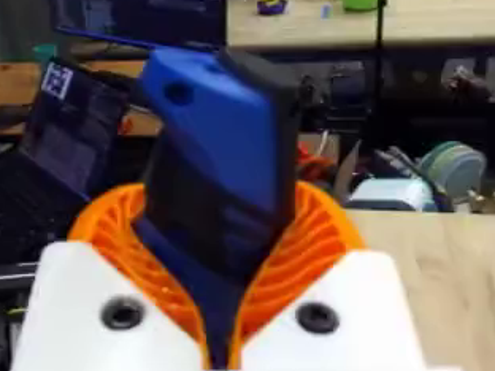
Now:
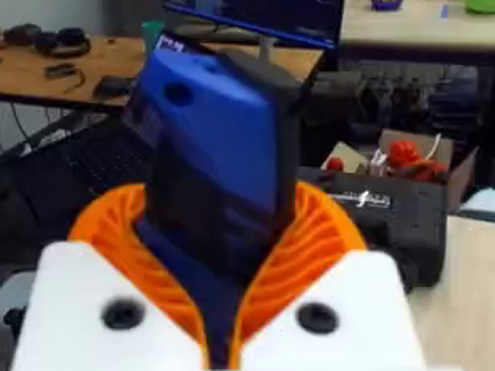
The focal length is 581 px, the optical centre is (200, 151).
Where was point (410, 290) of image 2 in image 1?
hidden
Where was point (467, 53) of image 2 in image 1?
[349, 49]
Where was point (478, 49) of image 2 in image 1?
[358, 46]
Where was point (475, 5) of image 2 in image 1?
[352, 4]
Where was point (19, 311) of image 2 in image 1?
out of view
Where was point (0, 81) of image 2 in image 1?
out of view
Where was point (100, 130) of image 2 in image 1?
out of view
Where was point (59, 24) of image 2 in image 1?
out of view
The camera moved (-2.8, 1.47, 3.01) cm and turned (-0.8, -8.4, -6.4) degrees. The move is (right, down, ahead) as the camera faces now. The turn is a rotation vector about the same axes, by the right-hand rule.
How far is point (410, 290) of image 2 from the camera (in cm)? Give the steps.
Same point in image 1: hidden, so can't triangulate
Estimated depth ~ 70.1 cm
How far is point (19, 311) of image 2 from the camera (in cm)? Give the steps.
Same point in image 1: out of view, so can't triangulate
Estimated depth ~ 43.0 cm
